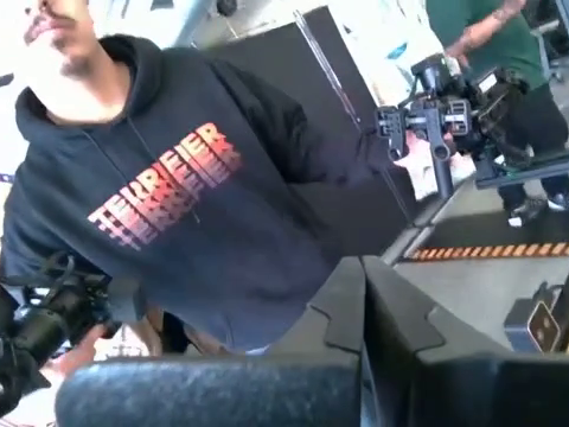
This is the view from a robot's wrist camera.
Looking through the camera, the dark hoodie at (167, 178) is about 21.8in away.
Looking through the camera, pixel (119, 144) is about 21.2in away.
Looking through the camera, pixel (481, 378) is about 1.6in away.
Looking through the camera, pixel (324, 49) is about 105.3in away.
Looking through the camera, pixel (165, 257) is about 22.5in away.
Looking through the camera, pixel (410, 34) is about 116.5in away.
